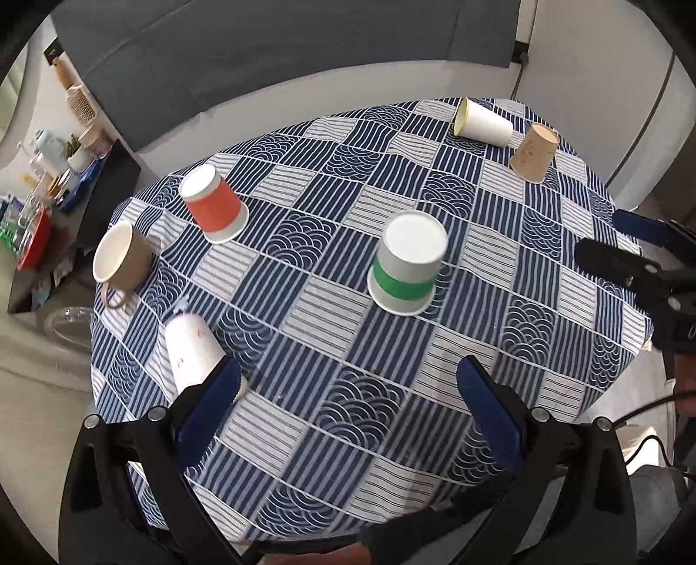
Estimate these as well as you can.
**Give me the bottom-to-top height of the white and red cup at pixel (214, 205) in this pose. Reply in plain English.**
The white and red cup at pixel (214, 205) stands 3.5 in high.

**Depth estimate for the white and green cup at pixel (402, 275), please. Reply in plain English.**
From the lens, the white and green cup at pixel (402, 275) is about 8.4 in away.

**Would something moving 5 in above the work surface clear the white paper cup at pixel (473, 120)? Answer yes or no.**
Yes

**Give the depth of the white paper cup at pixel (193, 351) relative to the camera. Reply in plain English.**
The white paper cup at pixel (193, 351) has a depth from the camera of 8.6 in.

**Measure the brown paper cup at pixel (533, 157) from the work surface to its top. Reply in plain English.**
In this pose, the height of the brown paper cup at pixel (533, 157) is 3.4 in.

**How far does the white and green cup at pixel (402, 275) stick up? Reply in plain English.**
As it sits, the white and green cup at pixel (402, 275) is 3.5 in tall.

